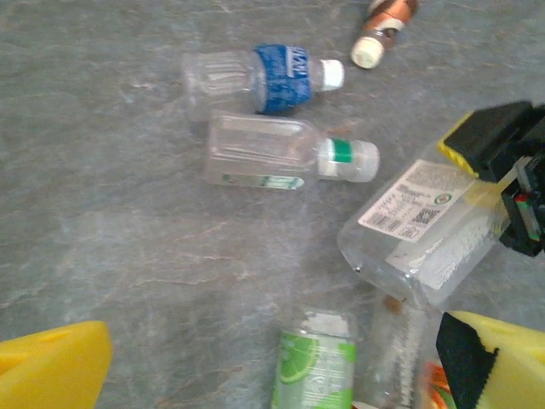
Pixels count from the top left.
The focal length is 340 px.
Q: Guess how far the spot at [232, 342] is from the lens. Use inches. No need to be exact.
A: 12 in
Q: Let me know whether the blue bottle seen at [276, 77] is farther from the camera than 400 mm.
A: no
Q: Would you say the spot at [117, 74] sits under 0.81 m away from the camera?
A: yes
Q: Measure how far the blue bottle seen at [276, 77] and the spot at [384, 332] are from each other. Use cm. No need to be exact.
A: 26 cm
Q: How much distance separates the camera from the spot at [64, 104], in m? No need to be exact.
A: 0.33 m
